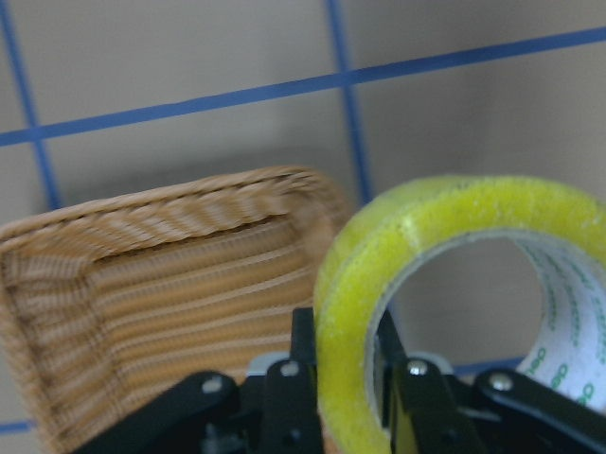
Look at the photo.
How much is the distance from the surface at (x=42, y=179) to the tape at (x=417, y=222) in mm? Straight-line distance, the surface at (x=42, y=179) to the tape at (x=417, y=222): 321 millimetres.
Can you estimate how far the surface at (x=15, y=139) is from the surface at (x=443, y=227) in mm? The distance from the surface at (x=443, y=227) to the surface at (x=15, y=139) is 346 millimetres.
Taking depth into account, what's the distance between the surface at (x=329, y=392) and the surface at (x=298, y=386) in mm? The direct distance between the surface at (x=329, y=392) and the surface at (x=298, y=386) works out to 38 millimetres.
